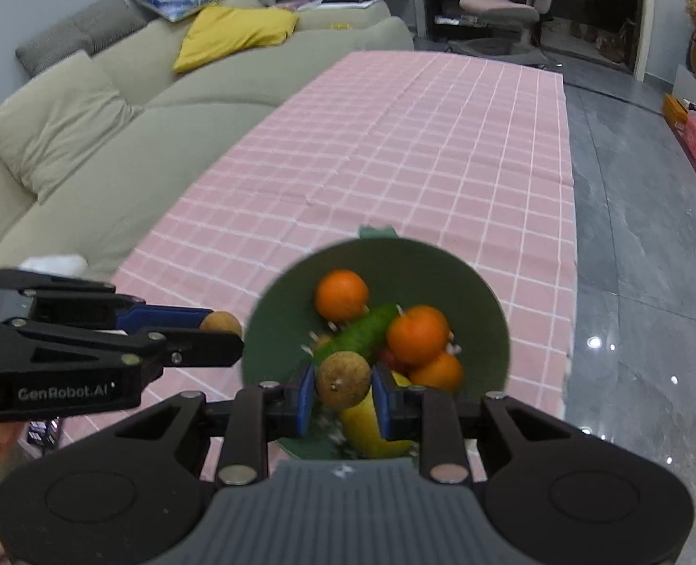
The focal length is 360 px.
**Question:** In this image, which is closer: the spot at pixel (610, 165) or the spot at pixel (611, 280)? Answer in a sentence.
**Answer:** Between the spot at pixel (611, 280) and the spot at pixel (610, 165), the nearer to the camera turns out to be the spot at pixel (611, 280).

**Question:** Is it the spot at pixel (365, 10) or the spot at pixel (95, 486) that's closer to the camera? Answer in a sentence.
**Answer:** Depth-wise, of the spot at pixel (365, 10) and the spot at pixel (95, 486), the nearer is the spot at pixel (95, 486).

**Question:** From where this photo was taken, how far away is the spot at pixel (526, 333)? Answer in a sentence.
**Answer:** The distance between the lens and the spot at pixel (526, 333) is 31.4 centimeters.

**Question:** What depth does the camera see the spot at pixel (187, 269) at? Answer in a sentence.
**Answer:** The camera is separated from the spot at pixel (187, 269) by 43.3 centimeters.

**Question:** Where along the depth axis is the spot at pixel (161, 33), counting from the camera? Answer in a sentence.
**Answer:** From the viewpoint of this photo, the spot at pixel (161, 33) is 101.0 centimeters away.

